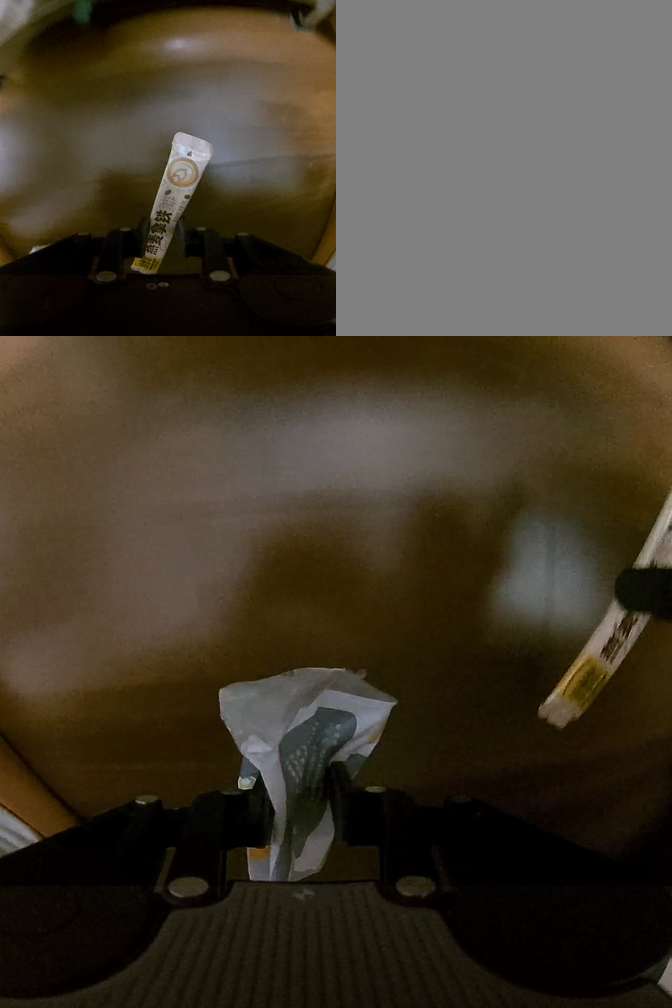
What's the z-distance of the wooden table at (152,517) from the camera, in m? 0.168
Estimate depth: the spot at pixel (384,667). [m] 0.209
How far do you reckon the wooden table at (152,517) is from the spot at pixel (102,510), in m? 0.030
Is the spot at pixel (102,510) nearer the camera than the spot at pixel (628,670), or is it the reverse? spot at pixel (102,510)
